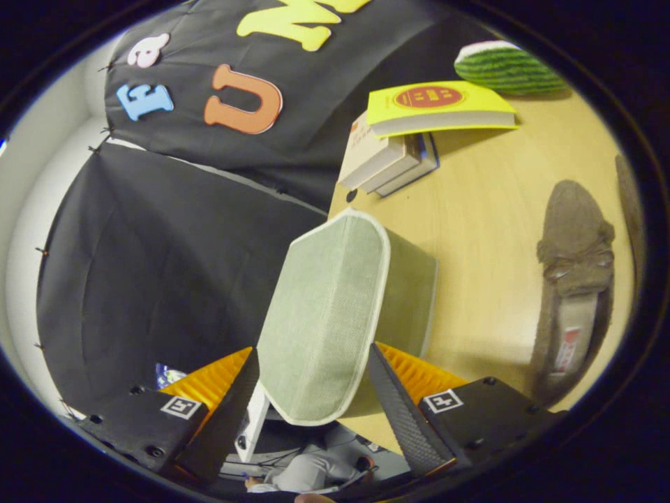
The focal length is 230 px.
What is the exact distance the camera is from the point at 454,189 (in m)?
0.341

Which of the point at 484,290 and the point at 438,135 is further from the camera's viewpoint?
the point at 438,135

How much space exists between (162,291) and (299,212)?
0.757 m

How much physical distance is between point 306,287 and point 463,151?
0.396m

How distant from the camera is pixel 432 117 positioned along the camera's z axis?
0.917ft

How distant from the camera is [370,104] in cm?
36.5

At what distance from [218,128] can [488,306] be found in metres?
1.021

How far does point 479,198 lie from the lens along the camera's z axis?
11.33 inches

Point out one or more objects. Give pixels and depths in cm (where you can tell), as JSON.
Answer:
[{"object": "pale green fabric storage box", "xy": [414, 293], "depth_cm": 26.9}, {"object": "wooden table", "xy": [484, 209], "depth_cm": 27.4}, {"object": "striped green watermelon toy", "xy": [507, 68]}, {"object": "brown suede shoe", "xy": [574, 279]}]

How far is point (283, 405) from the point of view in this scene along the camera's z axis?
0.621 feet

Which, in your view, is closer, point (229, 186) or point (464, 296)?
point (464, 296)

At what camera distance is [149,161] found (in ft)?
2.533

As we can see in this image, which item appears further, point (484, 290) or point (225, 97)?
point (225, 97)

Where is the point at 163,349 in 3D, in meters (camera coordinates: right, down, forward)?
(-0.761, 0.507, 0.725)

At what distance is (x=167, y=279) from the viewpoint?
0.788 metres

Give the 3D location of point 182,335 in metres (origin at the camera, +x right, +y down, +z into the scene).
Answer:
(-0.664, 0.425, 0.780)

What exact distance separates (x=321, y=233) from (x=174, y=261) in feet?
2.770

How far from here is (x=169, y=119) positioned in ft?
2.021
